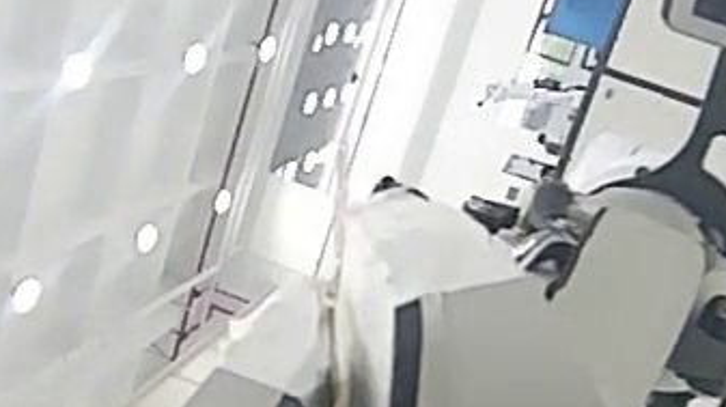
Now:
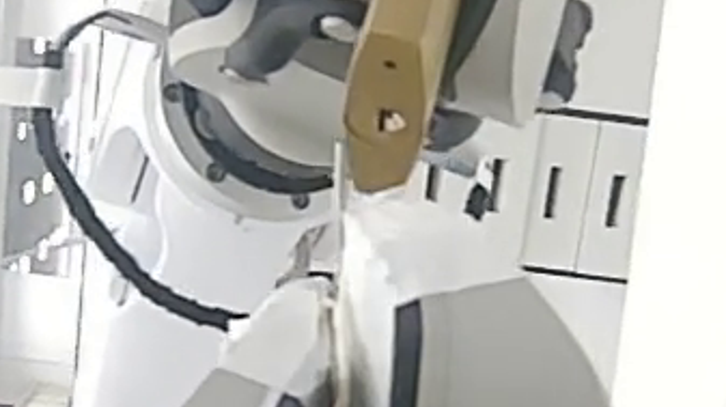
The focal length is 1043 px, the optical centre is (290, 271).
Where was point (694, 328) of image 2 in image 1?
out of view
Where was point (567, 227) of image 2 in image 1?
out of view
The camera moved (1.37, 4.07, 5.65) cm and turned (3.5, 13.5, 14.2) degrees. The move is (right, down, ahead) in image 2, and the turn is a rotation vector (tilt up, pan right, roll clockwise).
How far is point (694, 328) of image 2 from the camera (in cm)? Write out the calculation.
Match in image 1: out of view, so can't triangulate
Depth ≈ 52.3 cm
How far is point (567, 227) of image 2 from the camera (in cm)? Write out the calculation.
Match in image 1: out of view, so can't triangulate
Depth ≈ 204.4 cm
